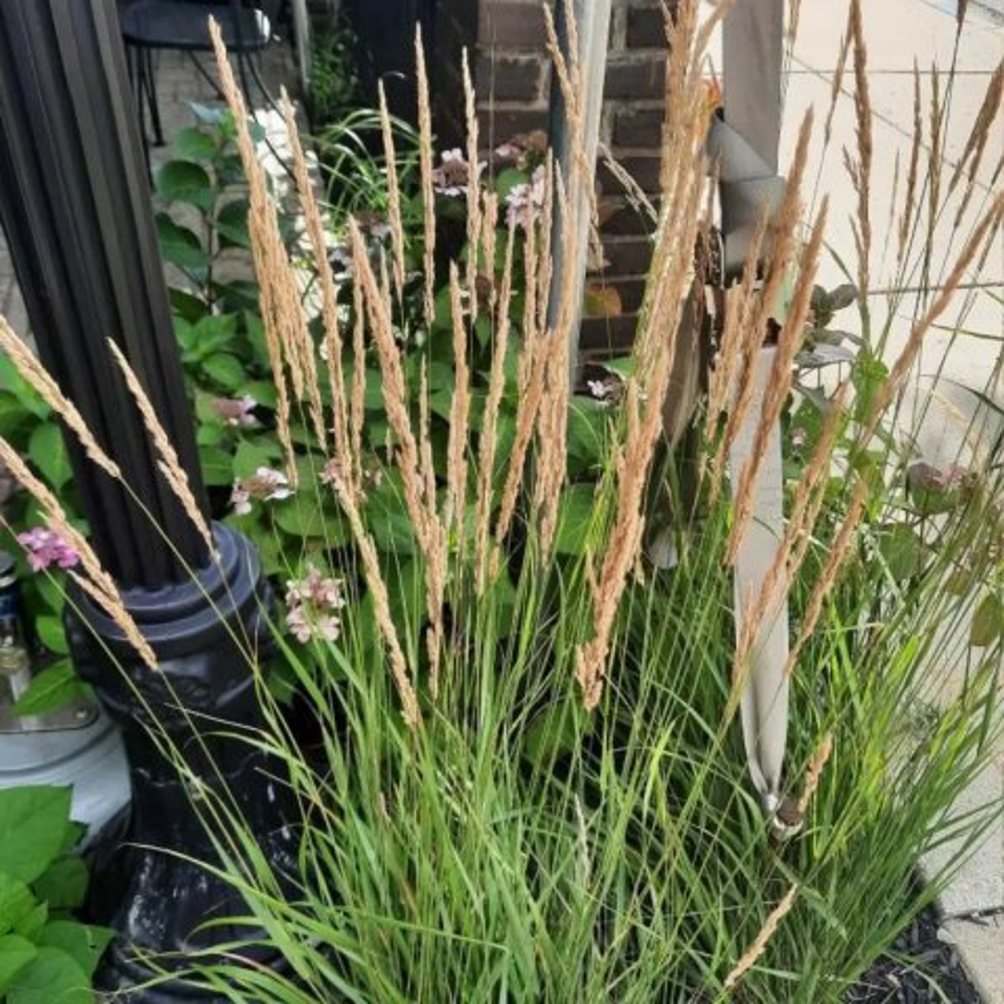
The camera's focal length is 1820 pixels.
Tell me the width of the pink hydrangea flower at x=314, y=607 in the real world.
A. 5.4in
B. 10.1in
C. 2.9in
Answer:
C.
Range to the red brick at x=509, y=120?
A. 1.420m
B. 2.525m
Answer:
B.
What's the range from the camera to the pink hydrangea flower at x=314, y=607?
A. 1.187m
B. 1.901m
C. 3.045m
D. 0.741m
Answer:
B.
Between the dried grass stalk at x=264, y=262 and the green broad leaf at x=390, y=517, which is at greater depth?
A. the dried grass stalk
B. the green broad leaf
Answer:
B.
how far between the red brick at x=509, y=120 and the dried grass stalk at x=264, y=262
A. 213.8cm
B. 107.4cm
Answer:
B.
